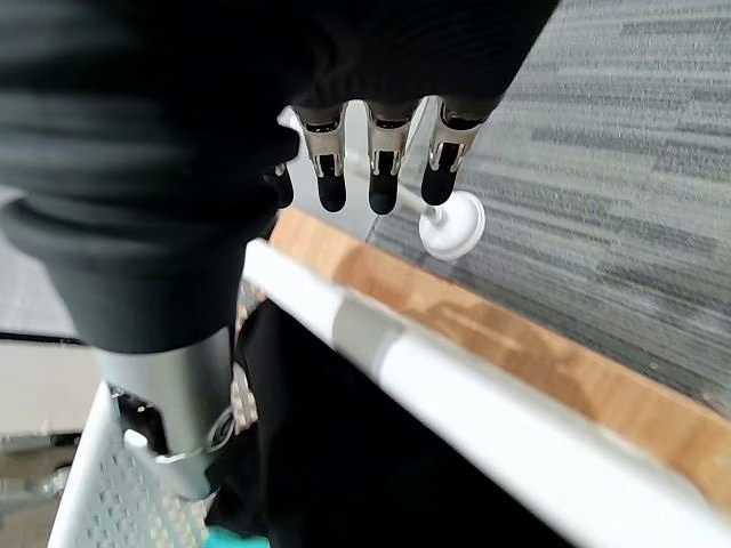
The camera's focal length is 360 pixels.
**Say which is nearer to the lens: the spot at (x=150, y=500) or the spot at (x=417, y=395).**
the spot at (x=417, y=395)

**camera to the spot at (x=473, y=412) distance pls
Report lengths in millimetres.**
73 mm

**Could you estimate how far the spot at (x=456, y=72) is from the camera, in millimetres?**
74 mm

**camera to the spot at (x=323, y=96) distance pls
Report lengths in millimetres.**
81 mm

